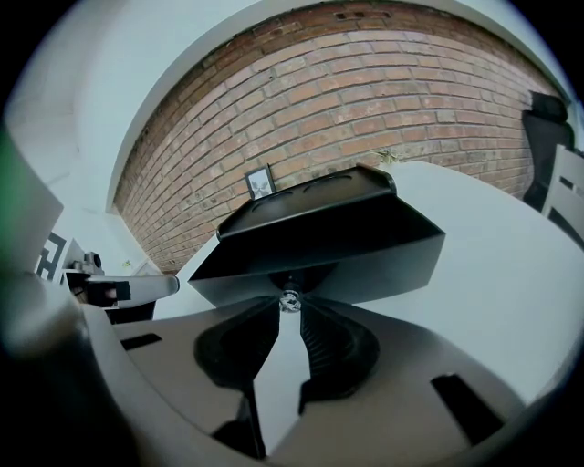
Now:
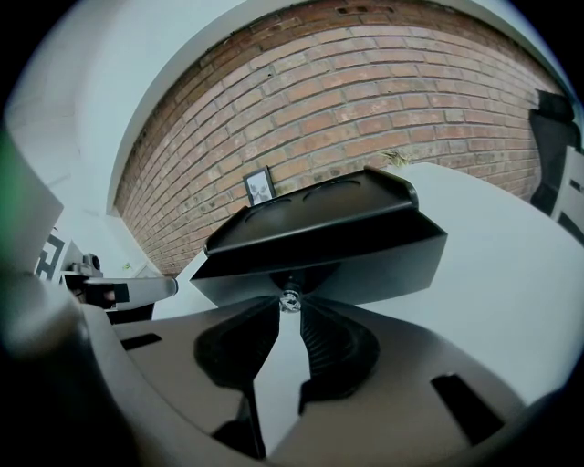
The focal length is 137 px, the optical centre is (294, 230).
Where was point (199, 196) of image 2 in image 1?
[201, 193]
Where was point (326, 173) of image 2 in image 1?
[323, 171]
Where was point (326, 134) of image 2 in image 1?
[323, 134]
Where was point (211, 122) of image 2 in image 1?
[214, 121]
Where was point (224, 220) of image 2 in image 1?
[225, 215]
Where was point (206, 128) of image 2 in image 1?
[209, 127]
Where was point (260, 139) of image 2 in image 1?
[261, 138]
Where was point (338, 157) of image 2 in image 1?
[335, 156]
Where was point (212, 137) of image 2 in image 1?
[214, 136]
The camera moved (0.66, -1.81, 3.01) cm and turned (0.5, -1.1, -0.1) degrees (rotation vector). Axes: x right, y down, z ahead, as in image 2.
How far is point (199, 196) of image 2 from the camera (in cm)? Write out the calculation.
Same point in image 1: (201, 193)
Lens distortion: too large to triangulate
Depth by eye ≈ 58.5 cm
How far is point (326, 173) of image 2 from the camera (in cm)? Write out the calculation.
Same point in image 1: (323, 171)
Lens distortion: small
Corrected for the turn = (323, 171) rotated by (-0.5, 1.1, 0.1) degrees = (326, 172)
Shift in y = 172 - 173 = -1 px, too small to triangulate
Depth by eye ≈ 45.1 cm
